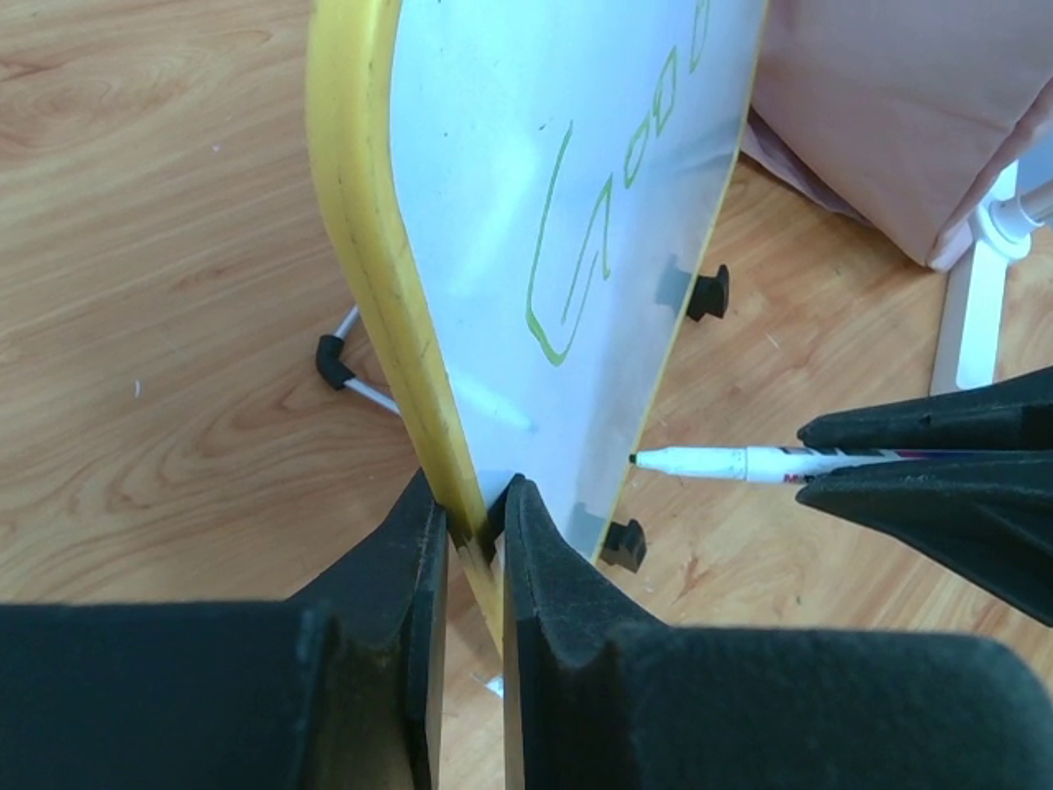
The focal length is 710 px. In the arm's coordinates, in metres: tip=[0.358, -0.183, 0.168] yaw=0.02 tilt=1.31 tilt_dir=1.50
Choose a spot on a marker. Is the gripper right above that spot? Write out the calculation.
Marker: at (759, 464)
Where the gripper would land: (474, 490)
Offset right in the image ≈ 0.079 m
Offset up in the image ≈ 0.018 m
Image right, in the arm's axes = (cos(yaw), sin(yaw)) = (cos(0.02), sin(0.02)) = (1.000, 0.020)
Image up, in the arm's axes = (-sin(yaw), cos(yaw)) = (-0.020, 1.000)
Move = offset right * image right + offset up * image up = 0.079 * (1.000, 0.020) + 0.018 * (-0.020, 1.000) = (0.079, 0.020) m
Target = tip + move = (0.358, -0.183) + (0.079, 0.020) = (0.437, -0.163) m
Distance to move = sqrt(0.079^2 + 0.020^2) = 0.081 m
Lined up (within 0.02 m)? 0.081 >= 0.02, so no
